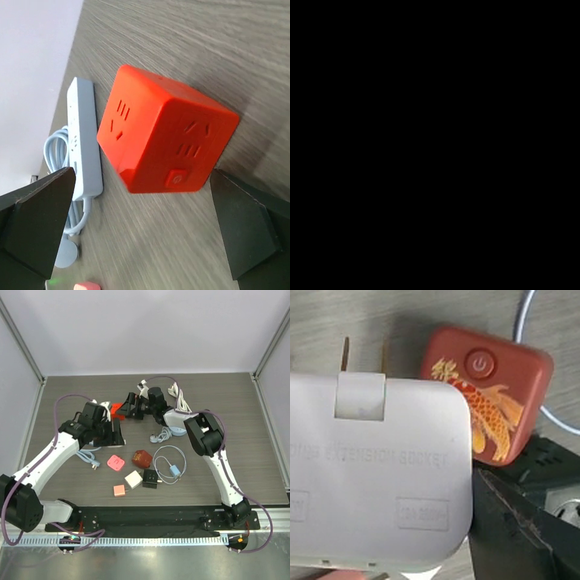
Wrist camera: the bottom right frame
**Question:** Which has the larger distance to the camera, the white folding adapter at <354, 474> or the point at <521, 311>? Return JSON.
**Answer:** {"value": "point at <521, 311>"}

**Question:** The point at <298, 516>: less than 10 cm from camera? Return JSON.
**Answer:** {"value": false}

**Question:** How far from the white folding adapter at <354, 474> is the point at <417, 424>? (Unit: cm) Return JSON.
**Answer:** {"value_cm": 2.3}

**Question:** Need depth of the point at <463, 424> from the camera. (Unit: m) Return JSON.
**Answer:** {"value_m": 0.147}

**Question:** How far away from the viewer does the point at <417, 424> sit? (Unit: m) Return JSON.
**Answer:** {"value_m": 0.144}

